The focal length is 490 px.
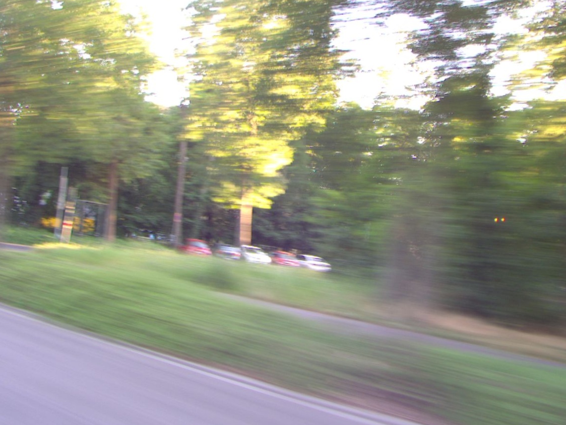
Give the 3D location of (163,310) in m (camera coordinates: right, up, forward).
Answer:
(-1.75, -1.38, 7.08)

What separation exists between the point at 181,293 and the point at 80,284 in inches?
80.7

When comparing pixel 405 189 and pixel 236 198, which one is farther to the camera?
pixel 236 198

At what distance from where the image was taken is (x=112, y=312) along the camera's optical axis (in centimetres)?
720

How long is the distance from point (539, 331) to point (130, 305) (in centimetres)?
1126

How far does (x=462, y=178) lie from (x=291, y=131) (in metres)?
7.43

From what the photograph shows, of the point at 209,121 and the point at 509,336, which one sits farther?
the point at 509,336

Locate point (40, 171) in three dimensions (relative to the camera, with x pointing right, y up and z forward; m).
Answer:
(-17.23, 2.79, 35.25)

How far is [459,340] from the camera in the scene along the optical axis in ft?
35.1

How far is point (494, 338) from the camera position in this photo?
11.1 m

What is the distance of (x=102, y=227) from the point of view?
40.4 m

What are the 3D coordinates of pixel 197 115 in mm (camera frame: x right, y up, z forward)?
(-1178, 1263, 6838)

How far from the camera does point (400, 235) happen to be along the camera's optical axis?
19.1 feet

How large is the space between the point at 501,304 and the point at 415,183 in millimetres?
8318

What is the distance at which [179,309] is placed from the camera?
7.15m

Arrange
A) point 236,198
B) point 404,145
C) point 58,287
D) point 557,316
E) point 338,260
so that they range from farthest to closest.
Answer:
point 236,198
point 338,260
point 557,316
point 58,287
point 404,145

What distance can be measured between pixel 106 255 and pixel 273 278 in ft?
21.7

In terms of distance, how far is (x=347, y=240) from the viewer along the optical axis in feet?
67.3

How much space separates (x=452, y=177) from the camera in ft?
40.7

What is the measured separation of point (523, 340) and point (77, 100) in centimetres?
1129

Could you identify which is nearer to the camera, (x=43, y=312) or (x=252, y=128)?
(x=252, y=128)

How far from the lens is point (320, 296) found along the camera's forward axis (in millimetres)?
14295

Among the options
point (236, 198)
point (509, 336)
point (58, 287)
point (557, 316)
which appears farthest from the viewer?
point (236, 198)
